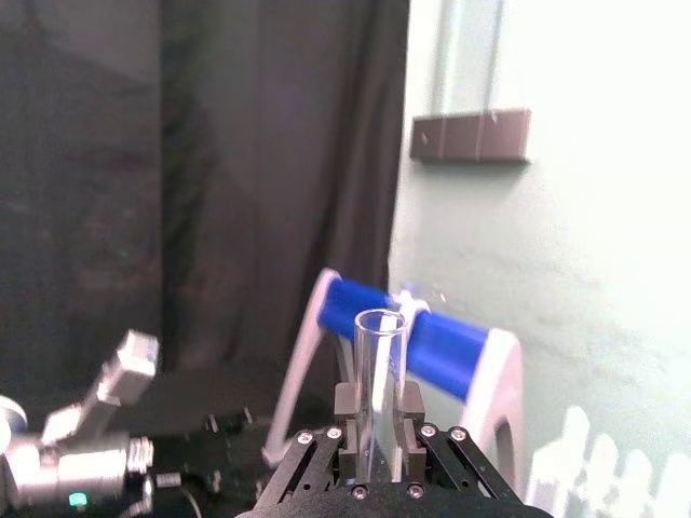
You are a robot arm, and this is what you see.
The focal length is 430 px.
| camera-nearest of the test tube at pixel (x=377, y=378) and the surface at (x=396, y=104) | The test tube at pixel (x=377, y=378) |
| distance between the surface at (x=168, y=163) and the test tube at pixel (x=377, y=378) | 71.9 cm |
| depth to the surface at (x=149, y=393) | 75.2 cm |
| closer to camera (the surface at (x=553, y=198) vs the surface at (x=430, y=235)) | The surface at (x=553, y=198) |
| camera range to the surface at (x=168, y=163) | 74.5 cm |
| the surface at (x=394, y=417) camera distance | 13.9 cm |
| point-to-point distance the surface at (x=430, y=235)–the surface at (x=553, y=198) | 27.9 cm |
